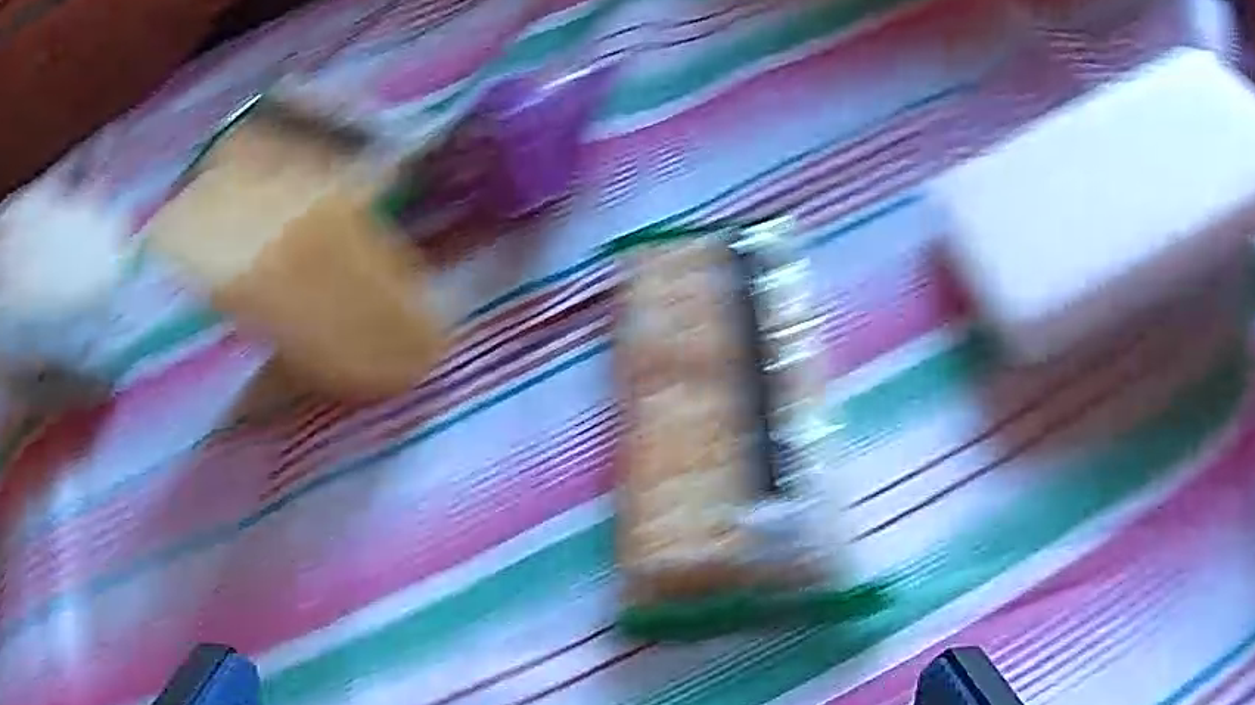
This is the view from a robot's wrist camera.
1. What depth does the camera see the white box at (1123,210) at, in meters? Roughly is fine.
0.18 meters
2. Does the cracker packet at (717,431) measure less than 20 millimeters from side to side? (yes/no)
no
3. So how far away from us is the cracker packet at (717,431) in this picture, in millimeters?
196 millimeters
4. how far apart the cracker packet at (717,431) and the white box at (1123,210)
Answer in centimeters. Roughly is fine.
11 centimeters
